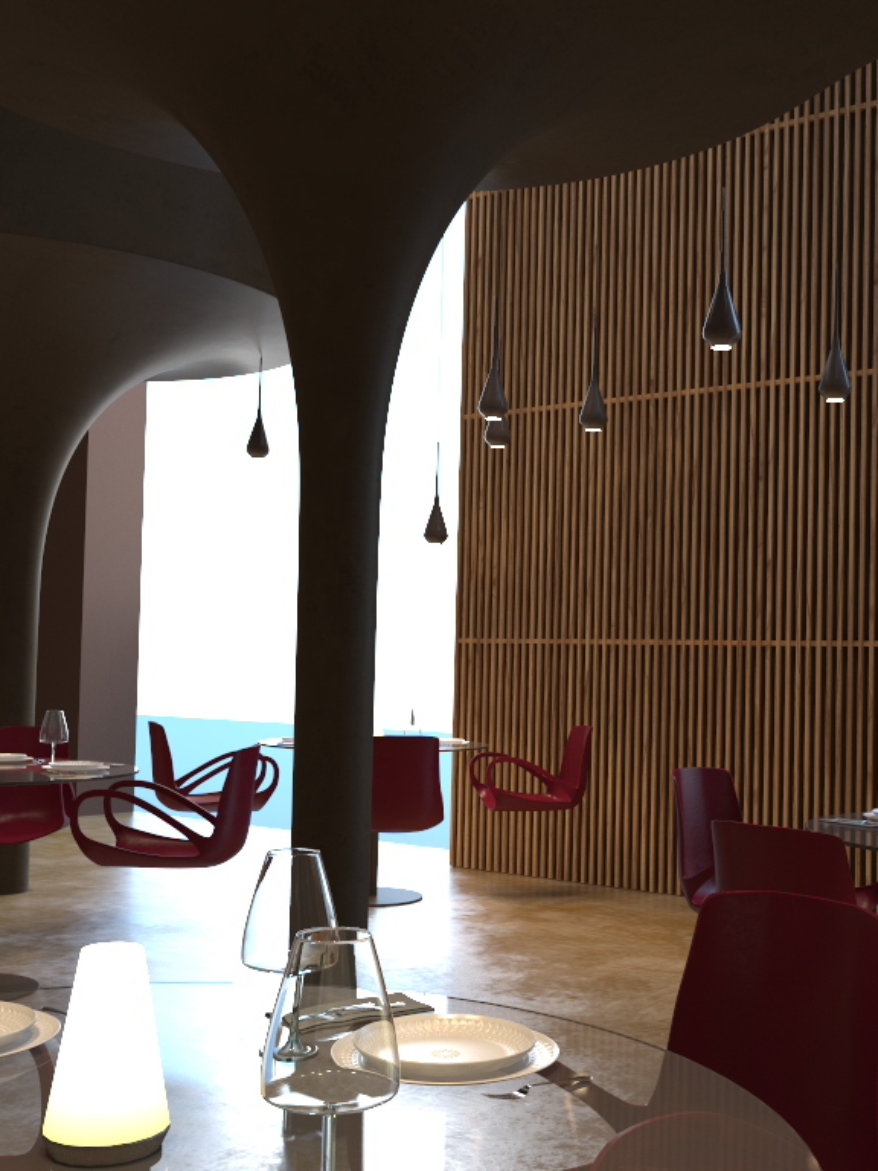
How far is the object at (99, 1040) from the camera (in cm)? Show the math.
Endpoints: (106, 941), (106, 1166)
Actual size ≈ 26.4 cm
Size in the image = 1166 - 941 = 225 px
Focal length ≈ 1350 px
Distance = focal length · actual size / size in the image = 1350 · 26.4 / 225 = 158.4 cm
